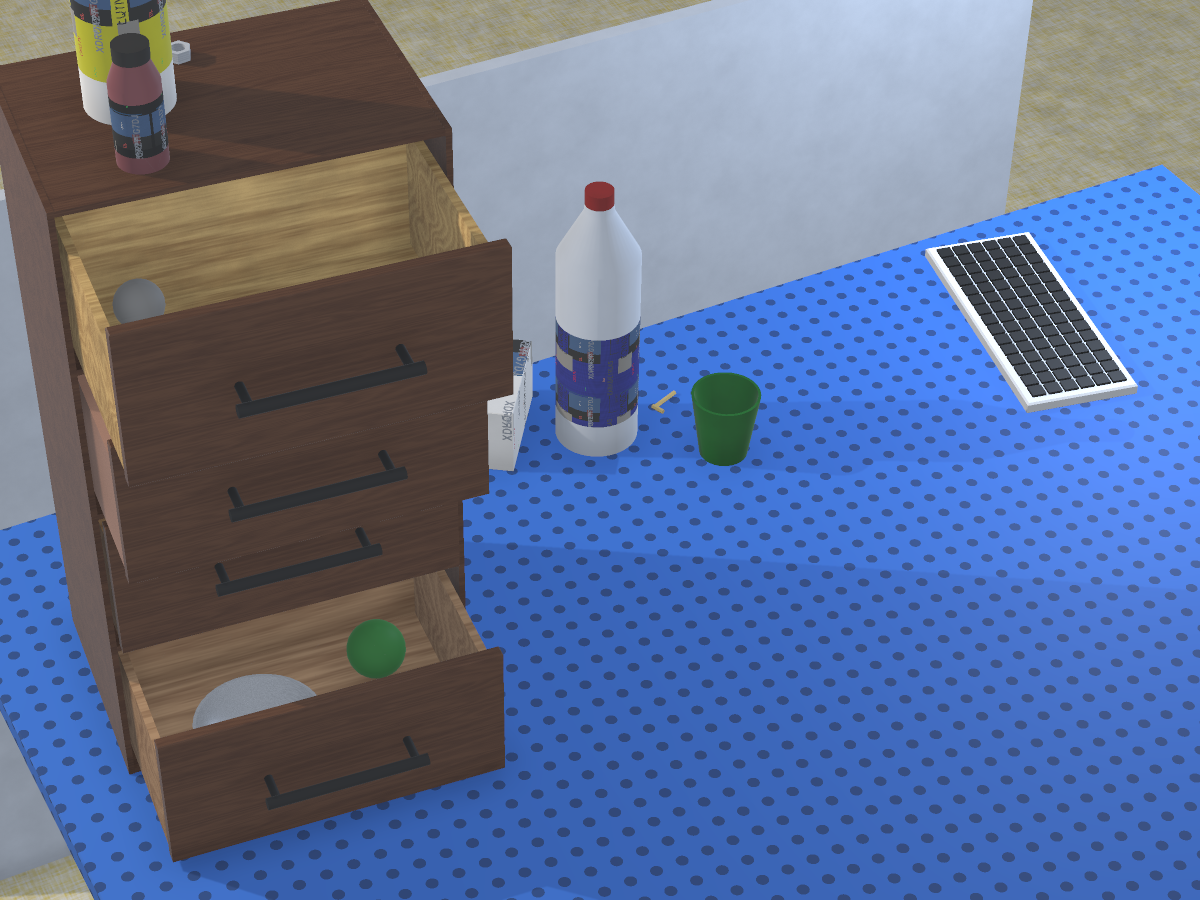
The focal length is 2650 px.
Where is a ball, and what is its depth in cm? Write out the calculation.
Position in the image: (138, 301)
Endpoints: (113, 304), (162, 293)
Apparent span = √((162 − 113)² + (304 − 293)²) = 50 px
Real span ≈ 4.0 cm
Distance = focal length × real span / apparent span = 2650 × 4.0 / 50 = 212.0 cm
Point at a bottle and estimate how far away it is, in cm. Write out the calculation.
Position in the image: (597, 329)
Endpoints: (555, 318), (639, 319)
Apparent span = √((639 − 555)² + (319 − 318)²) = 84 px
Real span ≈ 8.6 cm
Distance = focal length × real span / apparent span = 2650 × 8.6 / 84 = 271.3 cm
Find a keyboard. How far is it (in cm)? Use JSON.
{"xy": [1030, 322], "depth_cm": 297.9}
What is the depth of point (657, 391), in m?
2.903
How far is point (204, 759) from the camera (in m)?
2.303
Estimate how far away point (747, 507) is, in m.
2.757
